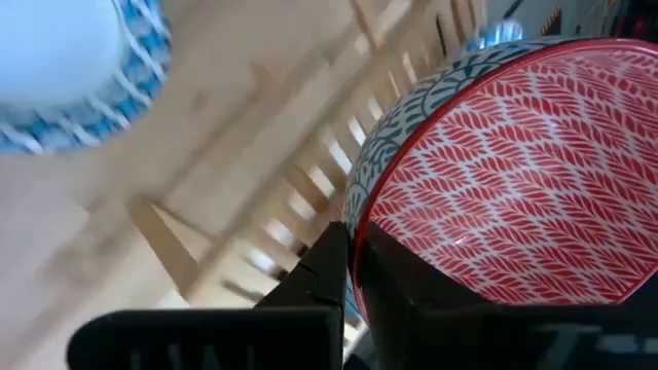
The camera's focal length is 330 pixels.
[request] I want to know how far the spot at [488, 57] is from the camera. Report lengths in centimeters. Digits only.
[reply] 9.7
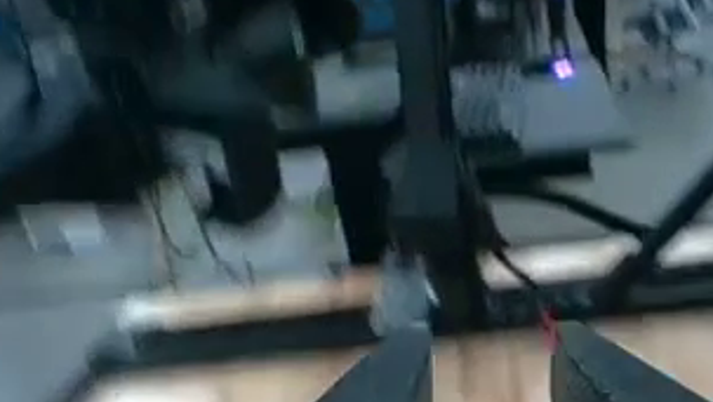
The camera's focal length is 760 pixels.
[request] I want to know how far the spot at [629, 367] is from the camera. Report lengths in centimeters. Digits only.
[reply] 8.6
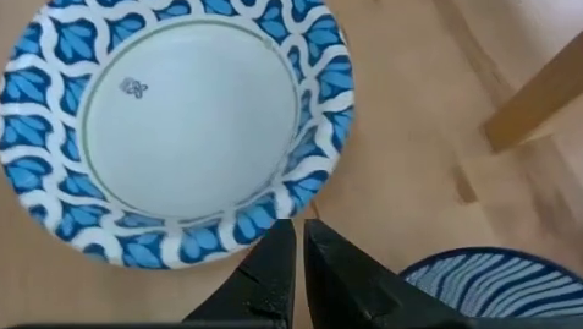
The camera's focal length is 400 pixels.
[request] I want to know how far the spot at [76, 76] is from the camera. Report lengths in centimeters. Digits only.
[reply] 23.0
